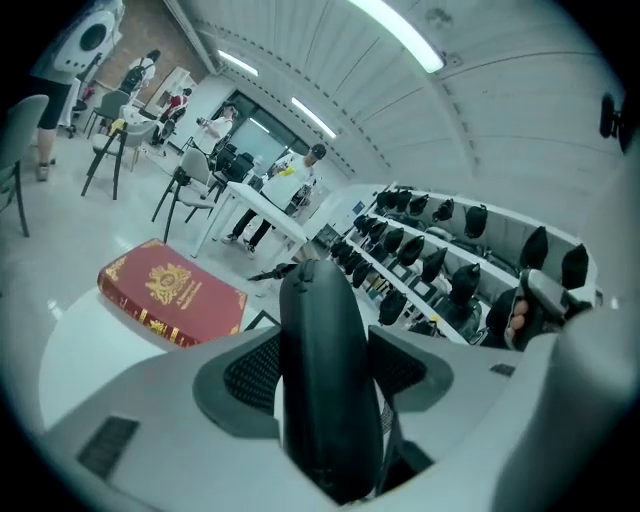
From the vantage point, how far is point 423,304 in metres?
0.817

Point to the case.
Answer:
(175, 294)

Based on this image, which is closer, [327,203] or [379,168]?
[379,168]

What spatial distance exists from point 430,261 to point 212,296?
3.537ft

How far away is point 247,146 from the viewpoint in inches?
138.73

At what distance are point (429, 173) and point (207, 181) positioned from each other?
3253 millimetres

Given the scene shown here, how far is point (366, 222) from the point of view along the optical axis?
163.6 centimetres

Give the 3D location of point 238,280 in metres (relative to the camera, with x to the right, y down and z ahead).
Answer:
(-0.858, 0.270, 1.399)

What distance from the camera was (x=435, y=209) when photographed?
1239 mm

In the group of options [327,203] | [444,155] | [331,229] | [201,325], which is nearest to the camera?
[201,325]

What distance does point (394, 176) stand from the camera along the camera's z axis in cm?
300.3

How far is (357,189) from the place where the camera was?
15.788ft

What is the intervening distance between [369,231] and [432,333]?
1087 millimetres

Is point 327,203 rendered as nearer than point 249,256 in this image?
No

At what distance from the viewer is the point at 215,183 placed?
51.21 inches

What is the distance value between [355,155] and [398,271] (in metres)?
3.530

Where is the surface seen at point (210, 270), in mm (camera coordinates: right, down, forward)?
(-1042, 154, 1203)

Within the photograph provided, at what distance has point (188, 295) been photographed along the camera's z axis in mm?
231
